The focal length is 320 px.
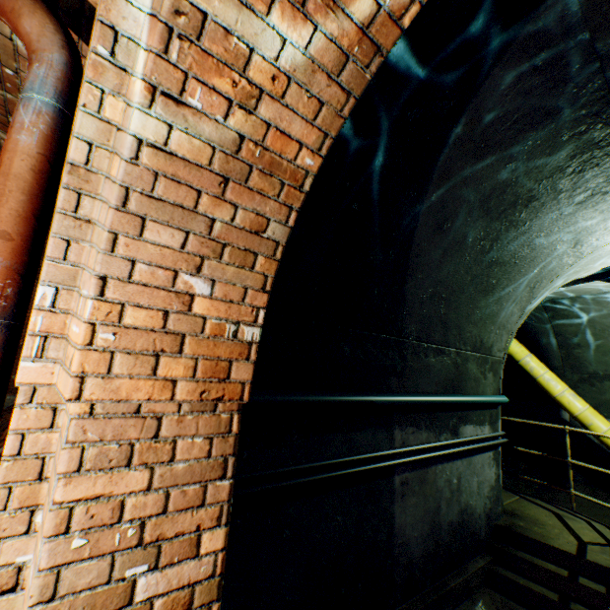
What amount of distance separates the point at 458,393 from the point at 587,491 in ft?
20.6

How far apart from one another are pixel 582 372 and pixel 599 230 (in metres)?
5.53

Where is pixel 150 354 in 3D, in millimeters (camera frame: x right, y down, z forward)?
(-597, 190, 1216)

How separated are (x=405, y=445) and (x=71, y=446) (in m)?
3.04

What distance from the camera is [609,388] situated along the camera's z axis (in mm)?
7214

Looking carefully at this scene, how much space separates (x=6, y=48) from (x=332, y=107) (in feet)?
8.18

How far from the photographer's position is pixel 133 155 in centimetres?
105

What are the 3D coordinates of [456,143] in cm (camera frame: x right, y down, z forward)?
(112, -120, 233)

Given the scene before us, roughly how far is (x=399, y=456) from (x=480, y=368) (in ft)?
6.64

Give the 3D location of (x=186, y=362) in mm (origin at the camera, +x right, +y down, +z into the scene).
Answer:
(-488, 235, 1300)

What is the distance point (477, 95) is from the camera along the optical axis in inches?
81.5

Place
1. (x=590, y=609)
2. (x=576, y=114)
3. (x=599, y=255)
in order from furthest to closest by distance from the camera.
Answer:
1. (x=599, y=255)
2. (x=590, y=609)
3. (x=576, y=114)

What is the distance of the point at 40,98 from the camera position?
55.3 inches

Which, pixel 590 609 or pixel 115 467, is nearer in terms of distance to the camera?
pixel 115 467

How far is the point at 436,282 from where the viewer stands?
3.33 m

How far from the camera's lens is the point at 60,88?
1455 millimetres

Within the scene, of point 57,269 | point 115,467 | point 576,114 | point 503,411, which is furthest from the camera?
point 503,411

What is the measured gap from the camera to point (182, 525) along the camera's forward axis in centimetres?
127

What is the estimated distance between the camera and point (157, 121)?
1033mm

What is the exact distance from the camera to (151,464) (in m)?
1.22

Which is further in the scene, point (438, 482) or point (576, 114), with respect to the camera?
point (438, 482)

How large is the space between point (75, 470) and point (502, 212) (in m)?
3.68
